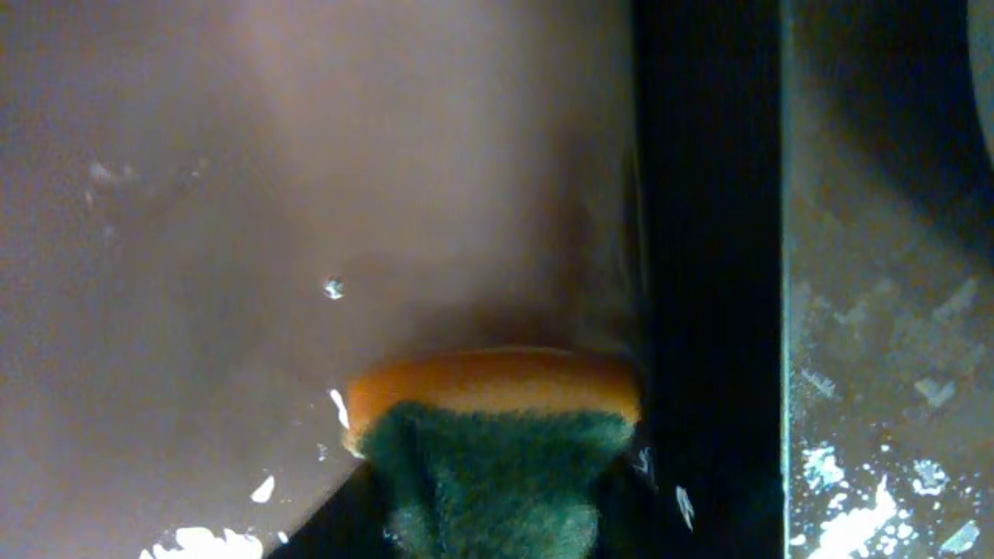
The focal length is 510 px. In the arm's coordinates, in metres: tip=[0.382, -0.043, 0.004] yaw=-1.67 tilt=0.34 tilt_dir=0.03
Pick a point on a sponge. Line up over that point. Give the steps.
Sponge: pixel (491, 429)
Spot straight below the gripper: (494, 459)
Error right in the image ≈ 0.001 m
Error up in the image ≈ 0.012 m
Image right, in the arm's axes = (cos(yaw), sin(yaw)) = (cos(-1.67), sin(-1.67)) = (-0.099, -0.995)
Image up, in the arm's axes = (-sin(yaw), cos(yaw)) = (0.995, -0.099)
Move = error right × image right + error up × image up = 0.001 × (-0.099, -0.995) + 0.012 × (0.995, -0.099) = (0.012, -0.002) m
Goal = tip + move = (0.382, -0.043) + (0.012, -0.002) = (0.394, -0.045) m
Distance to move = √(0.012² + (-0.002)²) = 0.012 m
Lined up to begin with (within 0.02 m)? 0.012 < 0.02, so yes
